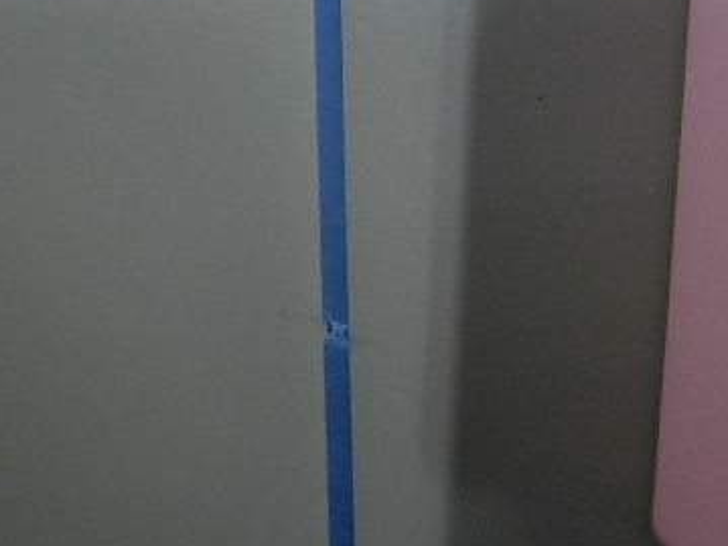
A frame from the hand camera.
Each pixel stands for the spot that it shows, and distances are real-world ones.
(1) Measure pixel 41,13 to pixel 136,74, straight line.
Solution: The distance of pixel 41,13 from pixel 136,74 is about 3.9 cm.
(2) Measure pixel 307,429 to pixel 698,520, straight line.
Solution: The distance of pixel 307,429 from pixel 698,520 is about 13.8 cm.
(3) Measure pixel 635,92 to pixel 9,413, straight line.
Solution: The distance of pixel 635,92 from pixel 9,413 is about 25.9 cm.
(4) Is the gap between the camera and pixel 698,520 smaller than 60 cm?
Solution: Yes.
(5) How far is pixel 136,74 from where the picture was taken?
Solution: Pixel 136,74 is at a depth of 32.6 cm.
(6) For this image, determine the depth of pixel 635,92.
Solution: Pixel 635,92 sits 35.5 cm from the camera.
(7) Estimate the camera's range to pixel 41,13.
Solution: Along the camera's viewing axis, pixel 41,13 is 31.7 cm out.
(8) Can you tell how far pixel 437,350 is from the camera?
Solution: From where the picture was taken, pixel 437,350 is about 36.1 cm away.
